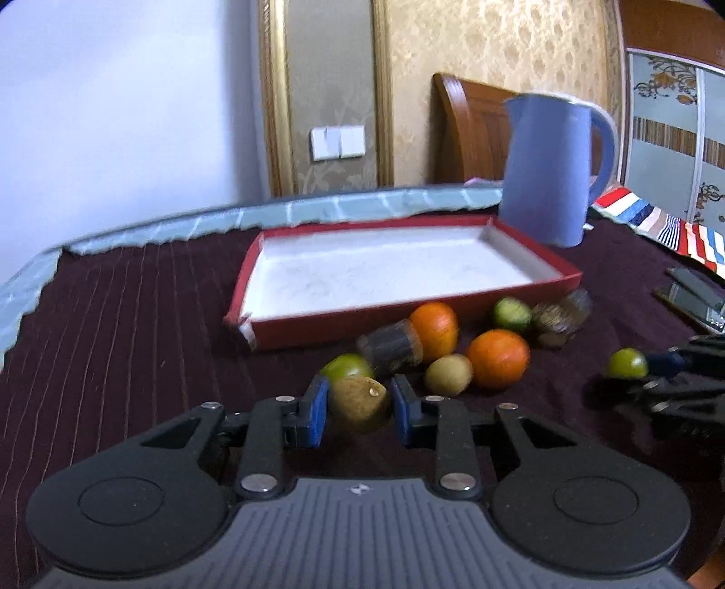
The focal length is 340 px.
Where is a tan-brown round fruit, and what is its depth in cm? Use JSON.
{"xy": [360, 403], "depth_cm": 13.4}
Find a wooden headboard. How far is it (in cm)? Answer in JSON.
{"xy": [471, 131], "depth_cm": 106.9}
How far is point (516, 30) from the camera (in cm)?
109.1
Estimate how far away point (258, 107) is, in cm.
79.3
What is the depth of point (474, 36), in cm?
101.2
